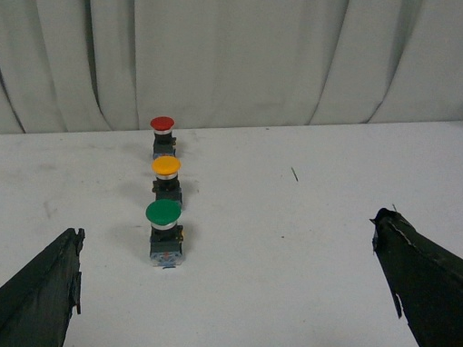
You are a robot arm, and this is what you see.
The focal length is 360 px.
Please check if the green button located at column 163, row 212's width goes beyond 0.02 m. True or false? True
